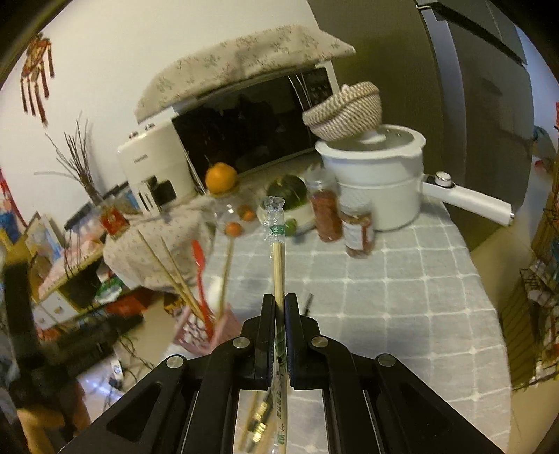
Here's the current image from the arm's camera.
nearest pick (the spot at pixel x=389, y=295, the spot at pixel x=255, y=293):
spot at pixel x=389, y=295
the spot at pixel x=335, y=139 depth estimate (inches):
15.0
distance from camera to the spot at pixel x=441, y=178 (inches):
11.9
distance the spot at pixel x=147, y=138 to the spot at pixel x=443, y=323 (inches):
32.5
